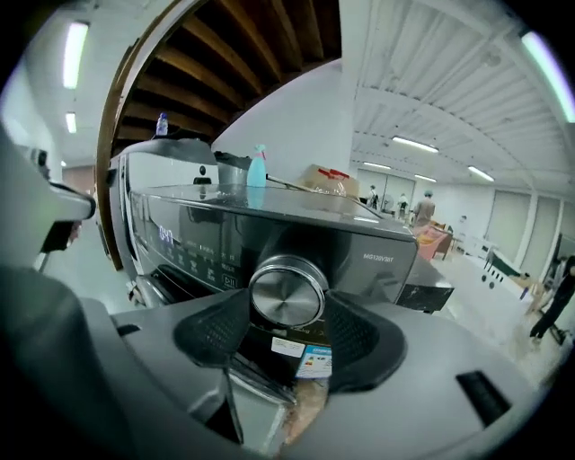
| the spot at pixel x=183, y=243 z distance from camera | 13.7cm. |
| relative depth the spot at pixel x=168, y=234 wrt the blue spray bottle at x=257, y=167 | -38.7cm. |
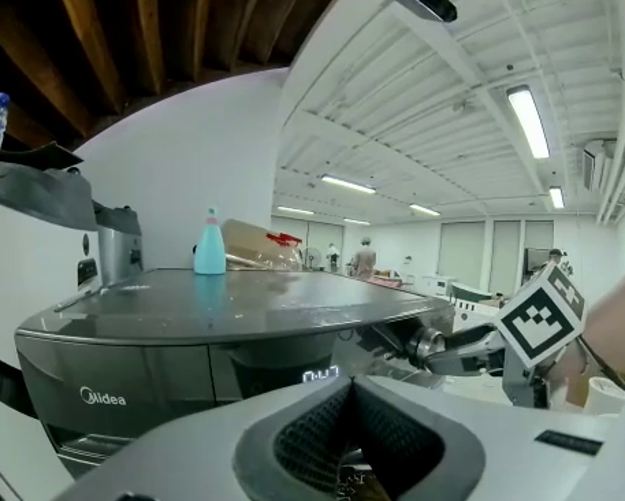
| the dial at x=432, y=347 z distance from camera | 24.0cm. |
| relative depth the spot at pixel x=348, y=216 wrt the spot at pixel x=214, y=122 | 430.0cm. |
